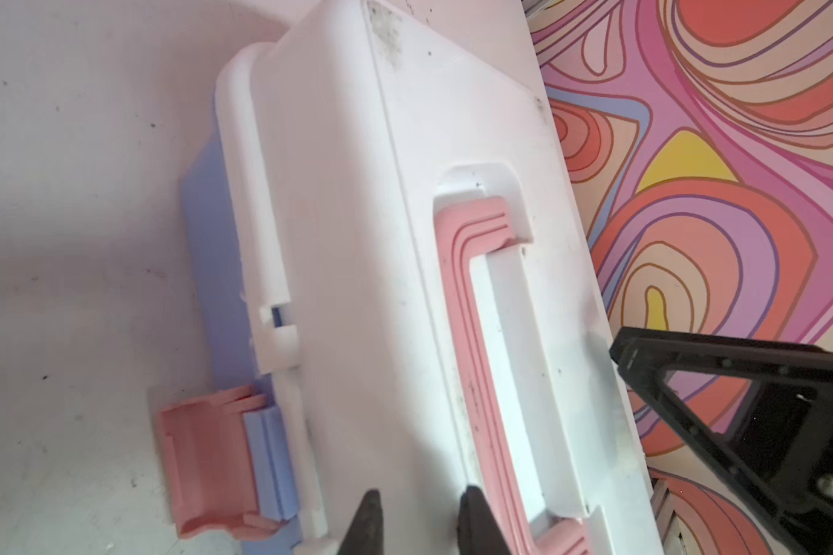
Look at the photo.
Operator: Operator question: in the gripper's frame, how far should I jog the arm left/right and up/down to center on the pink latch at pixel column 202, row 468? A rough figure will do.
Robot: 79 mm left, 38 mm down
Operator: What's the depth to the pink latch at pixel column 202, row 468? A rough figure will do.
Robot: 152 mm
